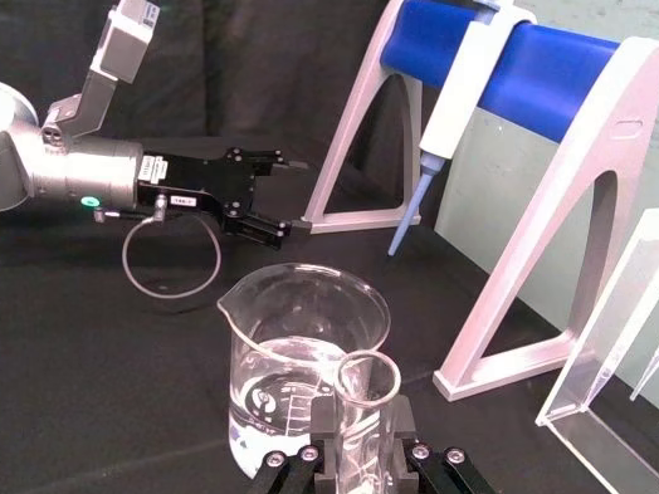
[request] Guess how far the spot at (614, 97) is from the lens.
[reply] Roughly 30.2 centimeters.
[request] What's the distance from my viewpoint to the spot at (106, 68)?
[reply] Roughly 32.1 centimeters.
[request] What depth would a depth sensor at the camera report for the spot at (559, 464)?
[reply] Roughly 35.9 centimeters.
